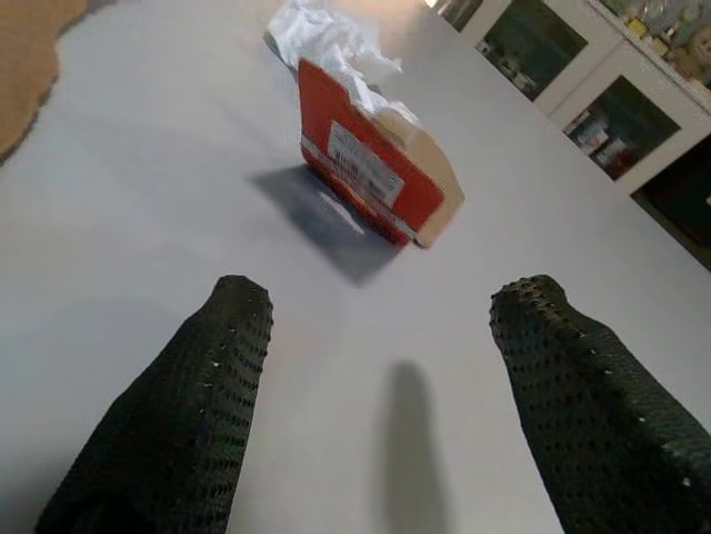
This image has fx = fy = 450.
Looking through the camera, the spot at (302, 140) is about 16cm away.
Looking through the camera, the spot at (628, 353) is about 7cm away.
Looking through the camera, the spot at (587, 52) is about 120cm away.
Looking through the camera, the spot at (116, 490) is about 5cm away.
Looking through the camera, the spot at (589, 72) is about 122cm away.
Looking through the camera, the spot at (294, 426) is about 10cm away.
